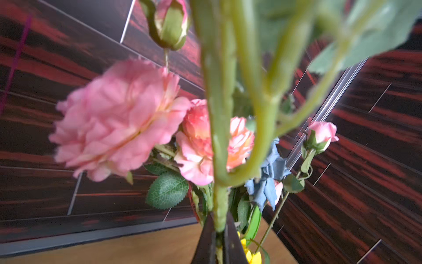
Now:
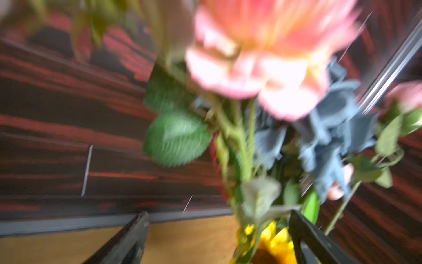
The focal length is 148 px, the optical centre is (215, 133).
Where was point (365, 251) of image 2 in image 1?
[314, 243]
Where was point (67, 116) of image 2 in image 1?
hidden
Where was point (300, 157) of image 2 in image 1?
[245, 185]
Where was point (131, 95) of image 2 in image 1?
hidden
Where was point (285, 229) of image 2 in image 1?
[238, 232]
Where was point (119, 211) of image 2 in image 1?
[103, 226]
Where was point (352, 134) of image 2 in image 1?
[275, 170]
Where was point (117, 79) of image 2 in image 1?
hidden
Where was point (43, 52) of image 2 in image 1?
[48, 100]
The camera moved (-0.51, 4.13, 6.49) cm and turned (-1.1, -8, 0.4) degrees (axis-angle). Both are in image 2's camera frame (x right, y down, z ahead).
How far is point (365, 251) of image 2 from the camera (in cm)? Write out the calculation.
Match in image 1: (314, 243)
Lens distortion: small, but non-square pixels can throw off triangulation
Estimated depth ≈ 46.7 cm
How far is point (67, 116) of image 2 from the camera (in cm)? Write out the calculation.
Match in image 1: hidden, so can't triangulate
Estimated depth ≈ 20.7 cm
